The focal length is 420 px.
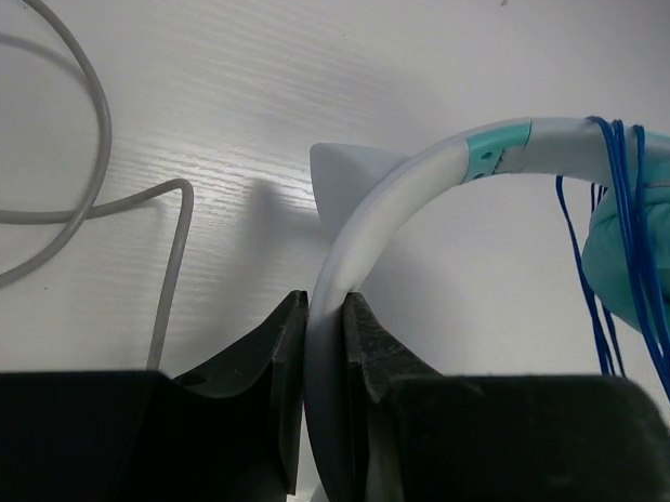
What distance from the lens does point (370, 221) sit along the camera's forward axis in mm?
127

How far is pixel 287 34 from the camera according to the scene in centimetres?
21.5

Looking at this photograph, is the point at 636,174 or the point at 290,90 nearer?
the point at 636,174

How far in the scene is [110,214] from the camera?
0.171 meters

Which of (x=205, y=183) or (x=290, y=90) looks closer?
(x=205, y=183)

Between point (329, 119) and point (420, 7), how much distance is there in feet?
0.345

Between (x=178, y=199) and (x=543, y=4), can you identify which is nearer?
(x=178, y=199)

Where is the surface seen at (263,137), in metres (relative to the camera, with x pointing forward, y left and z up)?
(0.205, 0.034, 0.054)

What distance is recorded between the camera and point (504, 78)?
0.294 meters

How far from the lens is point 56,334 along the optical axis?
0.160m

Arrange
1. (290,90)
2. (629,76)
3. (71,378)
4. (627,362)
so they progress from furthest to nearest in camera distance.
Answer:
(629,76)
(627,362)
(290,90)
(71,378)

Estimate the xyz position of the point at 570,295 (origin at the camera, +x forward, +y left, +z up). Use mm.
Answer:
(314, -178, -34)

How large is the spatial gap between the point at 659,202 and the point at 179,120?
0.184 m

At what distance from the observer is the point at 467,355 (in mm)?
259

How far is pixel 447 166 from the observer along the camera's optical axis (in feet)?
0.449

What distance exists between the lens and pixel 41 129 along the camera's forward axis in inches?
6.36

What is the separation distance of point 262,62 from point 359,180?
0.097m

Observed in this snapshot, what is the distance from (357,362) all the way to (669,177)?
0.382ft

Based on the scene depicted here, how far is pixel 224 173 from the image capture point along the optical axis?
7.66 inches

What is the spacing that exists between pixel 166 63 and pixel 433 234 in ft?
0.542

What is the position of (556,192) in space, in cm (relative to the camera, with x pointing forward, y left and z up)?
(31.2, -16.6, 4.4)

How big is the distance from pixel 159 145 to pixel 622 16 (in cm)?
42.7

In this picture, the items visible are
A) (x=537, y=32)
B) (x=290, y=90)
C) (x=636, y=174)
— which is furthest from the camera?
(x=537, y=32)
